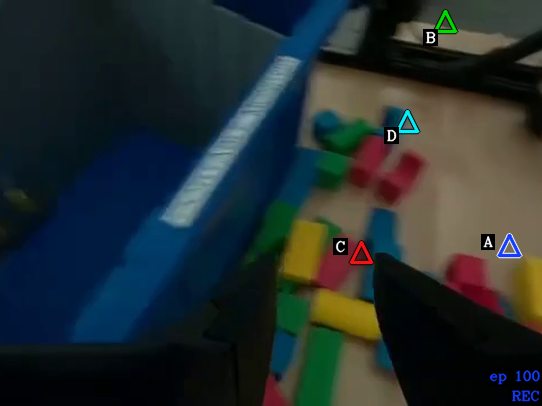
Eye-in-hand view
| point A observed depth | 0.376 m |
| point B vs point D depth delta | 0.199 m |
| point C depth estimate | 0.359 m |
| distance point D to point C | 0.232 m |
